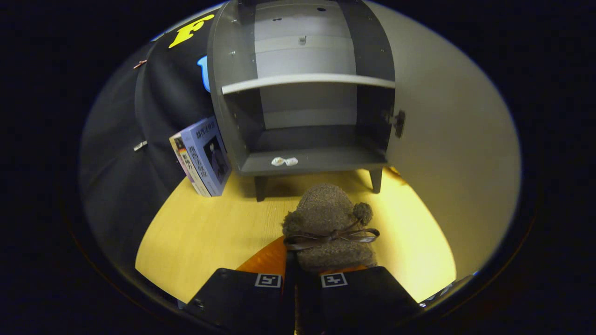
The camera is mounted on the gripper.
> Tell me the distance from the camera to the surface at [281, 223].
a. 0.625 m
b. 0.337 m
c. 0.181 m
b.
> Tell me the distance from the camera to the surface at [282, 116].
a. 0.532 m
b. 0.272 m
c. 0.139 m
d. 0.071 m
a.
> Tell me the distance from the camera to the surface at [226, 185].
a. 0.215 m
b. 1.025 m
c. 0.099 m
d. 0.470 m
d.
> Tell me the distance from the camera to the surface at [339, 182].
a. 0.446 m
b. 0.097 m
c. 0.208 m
a.
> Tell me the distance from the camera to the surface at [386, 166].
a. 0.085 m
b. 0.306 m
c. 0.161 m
b.
